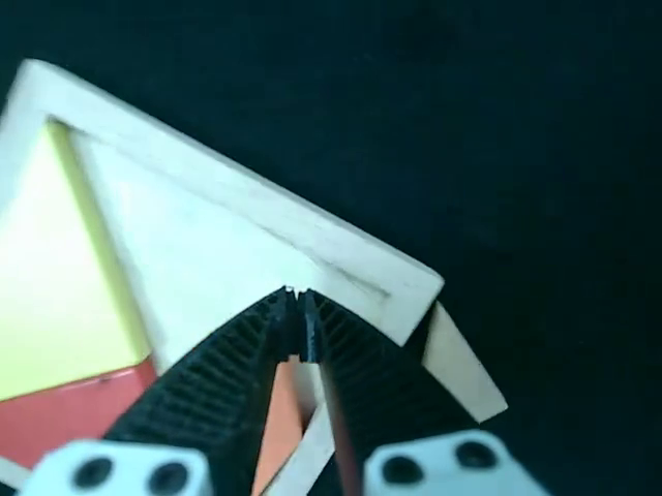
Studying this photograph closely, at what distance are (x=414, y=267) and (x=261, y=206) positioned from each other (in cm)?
4.6

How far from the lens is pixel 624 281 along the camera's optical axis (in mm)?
133

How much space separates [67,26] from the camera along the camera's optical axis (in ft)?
0.405

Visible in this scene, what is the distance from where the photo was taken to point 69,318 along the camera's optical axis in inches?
5.50

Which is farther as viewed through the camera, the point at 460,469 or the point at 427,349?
the point at 427,349

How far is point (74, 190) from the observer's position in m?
0.132

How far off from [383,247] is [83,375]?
0.098 m

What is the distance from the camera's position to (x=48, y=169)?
13.1 cm

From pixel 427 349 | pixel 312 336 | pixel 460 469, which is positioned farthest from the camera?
pixel 427 349

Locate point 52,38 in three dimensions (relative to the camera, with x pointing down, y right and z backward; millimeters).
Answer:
(-53, -72, -124)

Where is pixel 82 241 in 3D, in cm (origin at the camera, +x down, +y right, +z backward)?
(0.0, -6.9, -13.5)

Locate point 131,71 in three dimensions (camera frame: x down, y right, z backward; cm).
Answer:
(-4.5, -5.1, -12.5)

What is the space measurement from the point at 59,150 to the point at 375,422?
11.0cm

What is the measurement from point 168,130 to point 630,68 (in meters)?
0.122

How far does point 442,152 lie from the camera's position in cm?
12.7

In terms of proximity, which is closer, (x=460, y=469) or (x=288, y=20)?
(x=460, y=469)

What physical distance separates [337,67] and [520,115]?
50mm

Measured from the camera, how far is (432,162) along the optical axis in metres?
0.128

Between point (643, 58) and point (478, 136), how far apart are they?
0.150 feet

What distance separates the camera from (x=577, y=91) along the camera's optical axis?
0.123 meters

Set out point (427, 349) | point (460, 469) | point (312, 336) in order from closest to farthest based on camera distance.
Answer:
1. point (460, 469)
2. point (312, 336)
3. point (427, 349)

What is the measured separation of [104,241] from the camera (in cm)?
13.5
